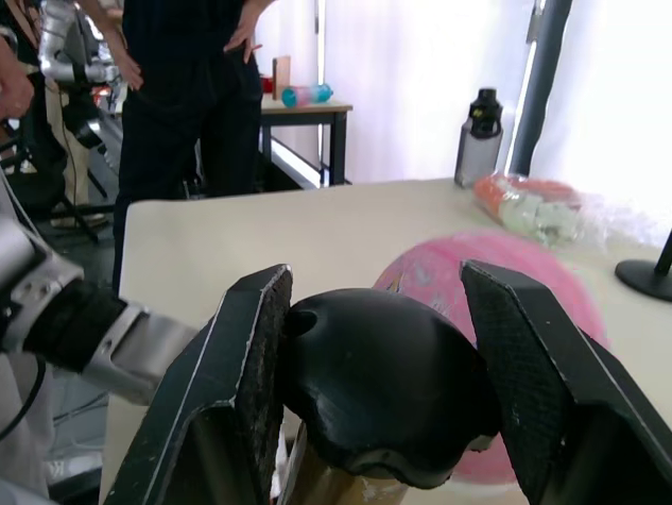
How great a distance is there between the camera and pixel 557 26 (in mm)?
899

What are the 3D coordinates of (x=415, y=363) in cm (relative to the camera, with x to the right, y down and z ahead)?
(1.4, 1.9, 7.4)

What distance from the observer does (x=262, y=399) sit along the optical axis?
68 millimetres

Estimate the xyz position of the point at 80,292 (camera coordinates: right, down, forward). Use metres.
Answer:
(-0.175, 0.028, 0.283)

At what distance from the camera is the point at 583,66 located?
0.871 m

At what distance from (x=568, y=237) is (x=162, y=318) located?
0.570 m

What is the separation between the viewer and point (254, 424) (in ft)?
0.206

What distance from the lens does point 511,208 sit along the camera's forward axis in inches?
26.46

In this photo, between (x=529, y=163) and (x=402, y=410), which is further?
(x=529, y=163)

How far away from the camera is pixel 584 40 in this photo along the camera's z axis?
863mm

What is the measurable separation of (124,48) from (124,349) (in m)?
1.082

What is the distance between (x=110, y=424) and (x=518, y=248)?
343mm

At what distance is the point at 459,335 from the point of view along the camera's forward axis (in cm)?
8.6

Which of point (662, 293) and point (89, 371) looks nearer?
point (89, 371)

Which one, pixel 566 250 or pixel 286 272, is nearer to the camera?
pixel 286 272

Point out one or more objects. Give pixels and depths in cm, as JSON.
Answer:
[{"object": "T-handle", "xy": [382, 385], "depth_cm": 7.0}]

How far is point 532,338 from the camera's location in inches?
2.60

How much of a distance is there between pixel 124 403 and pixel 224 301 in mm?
353
